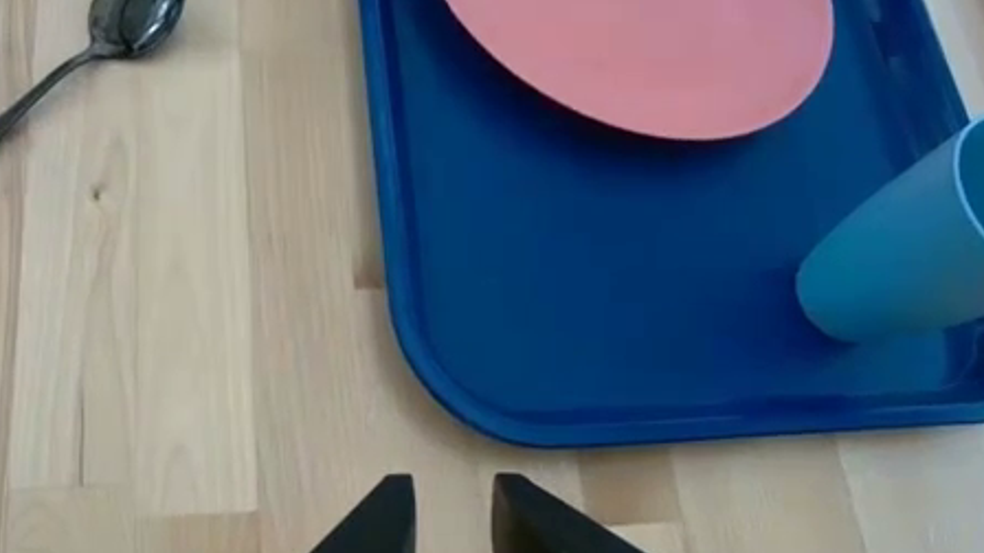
Suppose the image is mirrored across its vertical midline. Is the cup then right or left of centre? left
If the gripper needs to retreat from the cup, does it go right or left from the camera's viewpoint? left
